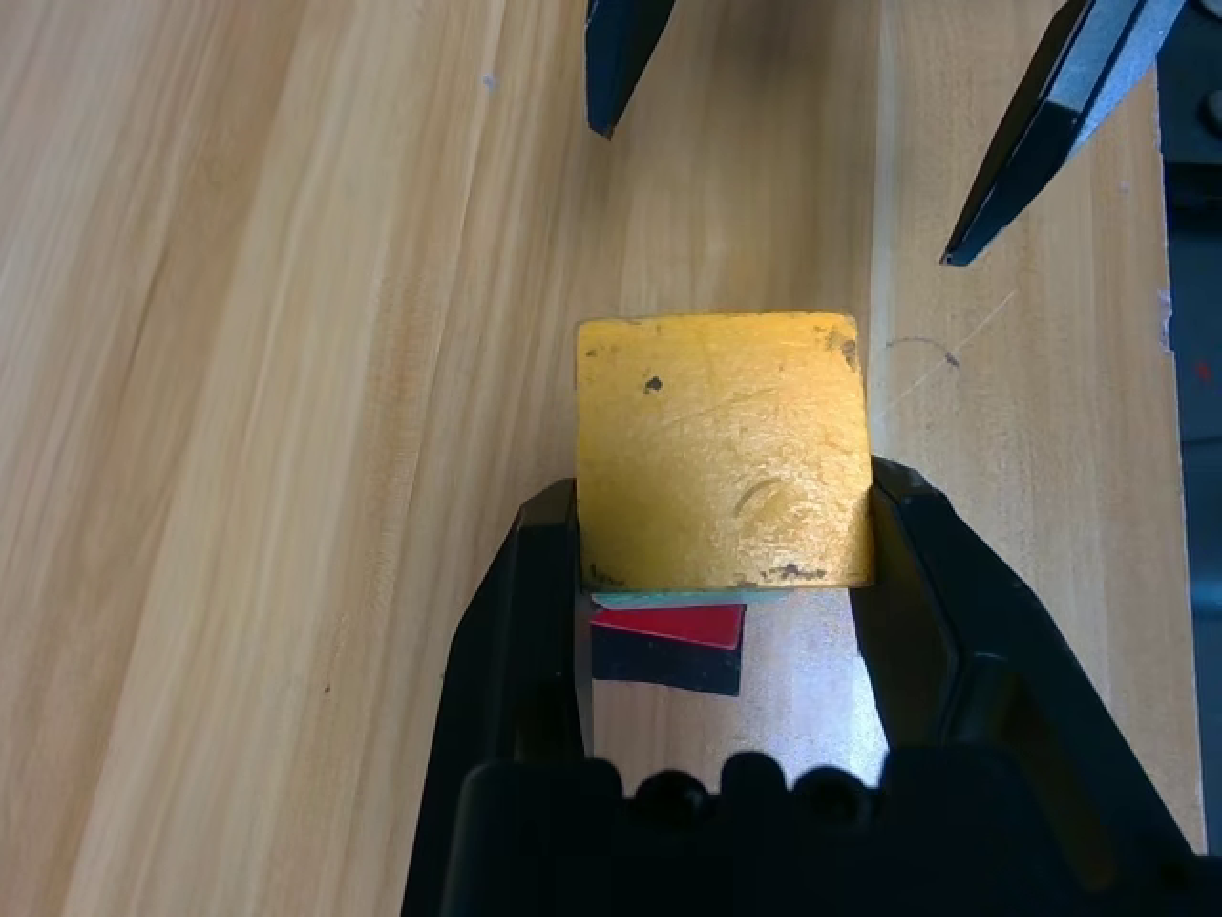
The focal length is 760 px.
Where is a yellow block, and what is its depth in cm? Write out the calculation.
Pixel: (722, 440)
Endpoints: (576, 456), (868, 450)
Apparent size = sqrt((868 - 576)**2 + (456 - 450)**2) = 292 px
Actual size ~ 3.9 cm
Depth = focal length * actual size / apparent size = 760 * 3.9 / 292 = 10.2 cm
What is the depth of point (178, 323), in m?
0.26
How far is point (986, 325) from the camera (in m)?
0.23
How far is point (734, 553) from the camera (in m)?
0.10
